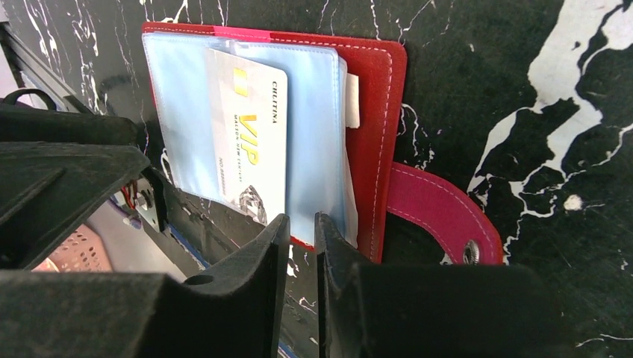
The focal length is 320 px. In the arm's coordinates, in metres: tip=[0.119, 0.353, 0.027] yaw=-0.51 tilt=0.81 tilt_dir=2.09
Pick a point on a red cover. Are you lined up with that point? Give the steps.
Red cover: pixel (375, 57)
Spot straight below the gripper: (307, 215)
Error right in the image: about 0.027 m
Error up in the image: about 0.072 m
Image right, in the arm's axes = (cos(yaw), sin(yaw)) = (cos(-0.51), sin(-0.51)) = (0.873, -0.488)
Image up, in the arm's axes = (-sin(yaw), cos(yaw)) = (0.488, 0.873)
Move = error right * image right + error up * image up = 0.027 * (0.873, -0.488) + 0.072 * (0.488, 0.873) = (0.059, 0.050) m
New position = tip + move = (0.119, 0.353) + (0.059, 0.050) = (0.178, 0.403) m
Length of the move = sqrt(0.059^2 + 0.050^2) = 0.077 m
Lined up (within 0.02 m)? 0.077 >= 0.02, so no
